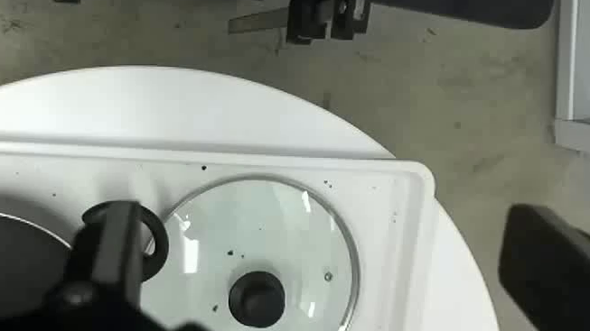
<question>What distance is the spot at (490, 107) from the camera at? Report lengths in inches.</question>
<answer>70.9 inches</answer>
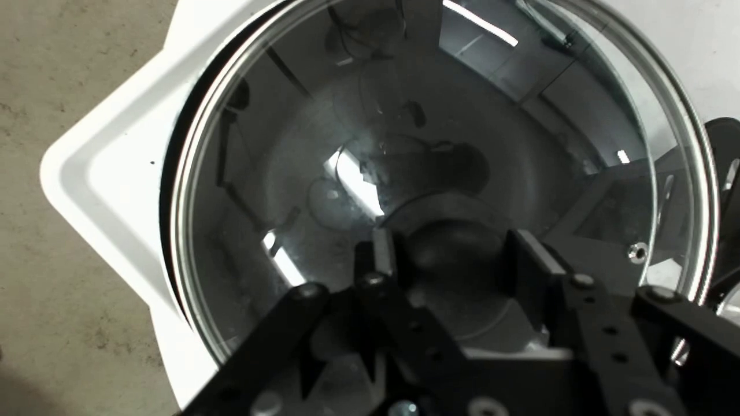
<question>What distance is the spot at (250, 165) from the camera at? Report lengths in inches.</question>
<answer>8.6 inches</answer>
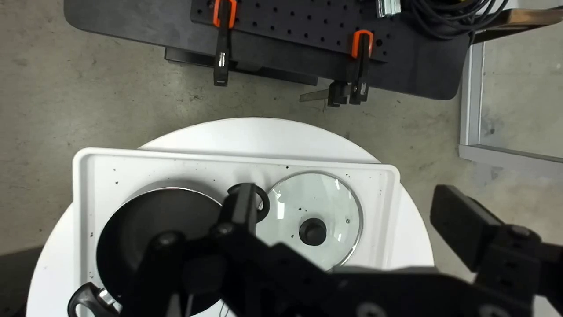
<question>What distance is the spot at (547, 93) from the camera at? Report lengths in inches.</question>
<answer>63.8 inches</answer>
